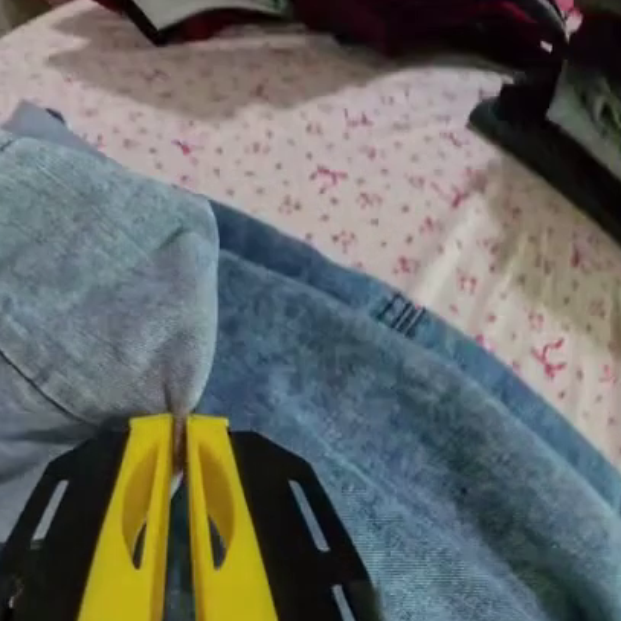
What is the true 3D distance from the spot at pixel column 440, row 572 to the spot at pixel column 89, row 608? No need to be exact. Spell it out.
Eighteen centimetres
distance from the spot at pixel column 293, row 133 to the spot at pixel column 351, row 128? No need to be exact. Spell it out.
Six centimetres
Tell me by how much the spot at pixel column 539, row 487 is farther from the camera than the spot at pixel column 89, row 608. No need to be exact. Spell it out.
Fifteen centimetres
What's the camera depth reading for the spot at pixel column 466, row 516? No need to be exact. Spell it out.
Twenty-one centimetres
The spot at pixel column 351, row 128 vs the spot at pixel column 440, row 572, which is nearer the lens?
The spot at pixel column 440, row 572
